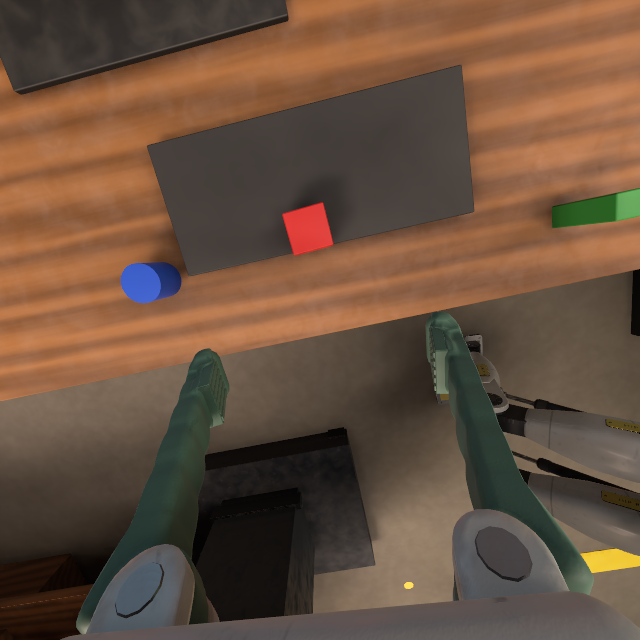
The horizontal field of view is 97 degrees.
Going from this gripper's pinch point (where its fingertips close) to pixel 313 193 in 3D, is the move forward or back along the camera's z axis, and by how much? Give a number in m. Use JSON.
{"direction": "forward", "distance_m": 0.191}

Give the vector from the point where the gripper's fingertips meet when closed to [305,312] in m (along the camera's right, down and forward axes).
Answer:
(-0.024, -0.032, 0.252)

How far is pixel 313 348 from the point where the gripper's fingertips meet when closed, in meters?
1.082

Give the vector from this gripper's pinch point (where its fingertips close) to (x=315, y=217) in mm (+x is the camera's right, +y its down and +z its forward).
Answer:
(-7, -140, 151)

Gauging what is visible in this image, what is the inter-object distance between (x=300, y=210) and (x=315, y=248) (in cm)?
4.6

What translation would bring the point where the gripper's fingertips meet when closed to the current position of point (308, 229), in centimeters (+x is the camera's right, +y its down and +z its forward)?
(-1.5, -12.7, 15.4)

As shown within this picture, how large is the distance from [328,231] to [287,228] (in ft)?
0.159

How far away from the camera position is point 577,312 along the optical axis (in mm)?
1201

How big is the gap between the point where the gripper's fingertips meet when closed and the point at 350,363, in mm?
1113

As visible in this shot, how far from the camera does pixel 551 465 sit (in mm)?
787

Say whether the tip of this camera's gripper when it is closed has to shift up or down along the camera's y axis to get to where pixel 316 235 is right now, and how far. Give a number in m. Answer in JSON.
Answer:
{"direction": "up", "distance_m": 0.121}

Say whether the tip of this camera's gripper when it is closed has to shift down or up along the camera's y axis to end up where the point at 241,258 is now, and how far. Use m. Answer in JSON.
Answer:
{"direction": "up", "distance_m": 0.106}

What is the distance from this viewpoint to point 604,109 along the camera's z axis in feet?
1.186

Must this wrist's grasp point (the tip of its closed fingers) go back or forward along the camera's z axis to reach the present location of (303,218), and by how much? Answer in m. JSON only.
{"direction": "forward", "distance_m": 0.151}

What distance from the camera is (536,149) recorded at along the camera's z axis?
0.373 metres

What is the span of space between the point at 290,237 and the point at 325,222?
0.147ft

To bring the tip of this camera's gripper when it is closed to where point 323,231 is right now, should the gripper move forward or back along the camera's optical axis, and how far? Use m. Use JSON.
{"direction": "forward", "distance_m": 0.155}

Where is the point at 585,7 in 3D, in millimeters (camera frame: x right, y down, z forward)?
(320, -377, 337)

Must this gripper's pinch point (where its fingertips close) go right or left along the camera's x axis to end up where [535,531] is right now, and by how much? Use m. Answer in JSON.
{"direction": "right", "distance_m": 0.045}

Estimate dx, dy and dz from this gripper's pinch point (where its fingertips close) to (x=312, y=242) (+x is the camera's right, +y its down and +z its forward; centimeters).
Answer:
(-1.1, -11.3, 15.8)
